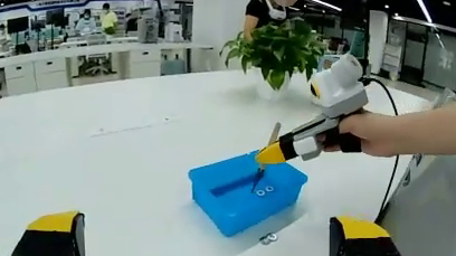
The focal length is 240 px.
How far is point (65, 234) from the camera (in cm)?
7.3
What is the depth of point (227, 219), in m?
0.28
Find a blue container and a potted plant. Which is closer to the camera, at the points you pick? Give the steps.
Blue container: pixel (222, 182), depth ≈ 40.4 cm
Potted plant: pixel (287, 48), depth ≈ 78.8 cm
Comparison: 40.4 < 78.8
Closer: blue container
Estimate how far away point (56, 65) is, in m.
2.16
